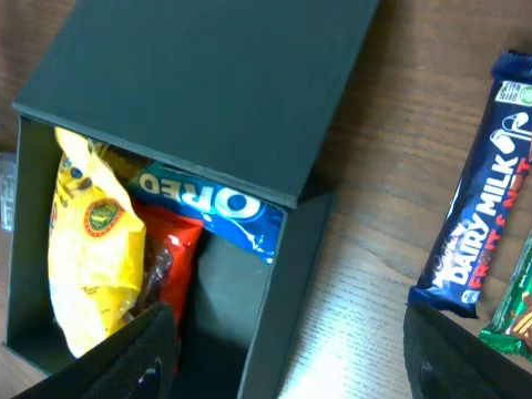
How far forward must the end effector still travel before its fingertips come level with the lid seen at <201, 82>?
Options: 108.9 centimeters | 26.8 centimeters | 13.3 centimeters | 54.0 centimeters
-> 13.3 centimeters
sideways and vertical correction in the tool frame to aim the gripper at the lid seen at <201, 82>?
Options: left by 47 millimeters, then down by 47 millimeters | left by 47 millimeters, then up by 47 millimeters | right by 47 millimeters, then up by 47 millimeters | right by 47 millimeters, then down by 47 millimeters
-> left by 47 millimeters, then up by 47 millimeters
